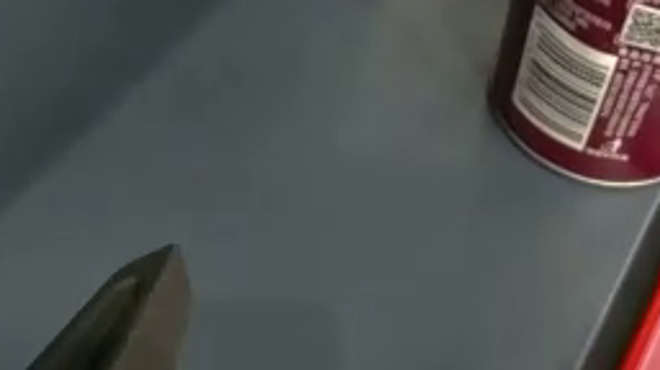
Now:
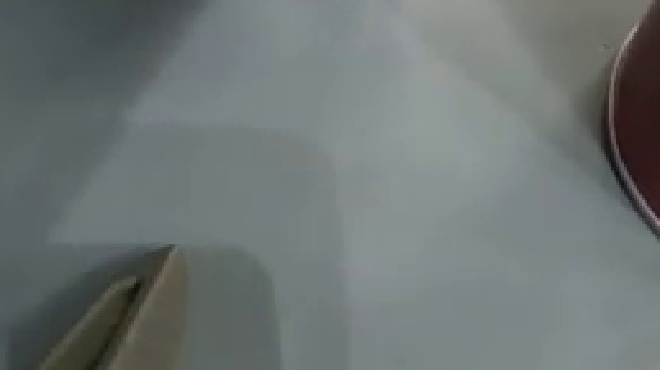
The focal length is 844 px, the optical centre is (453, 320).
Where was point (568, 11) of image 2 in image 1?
[484, 30]
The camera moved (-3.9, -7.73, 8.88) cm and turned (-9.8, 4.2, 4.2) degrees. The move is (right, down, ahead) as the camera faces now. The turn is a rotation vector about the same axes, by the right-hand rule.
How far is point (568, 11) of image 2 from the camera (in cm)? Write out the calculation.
Match in image 1: (484, 30)
Lens distortion: small
Without the rotation = (484, 30) rotated by (9.8, -4.2, -4.2) degrees = (393, -143)
Parallax in x = 393 − 568 = -175 px
Pixels from centre = 393 − 453 = -60 px
Depth = (focal length × move right − pixels from centre × move ahead) / parallax = (844 × (-3.9) − (-60) × 8.88) / (-175) = (-3291.6 − (-532.8)) / (-175) = -2758.8 / (-175) = 15.8 cm
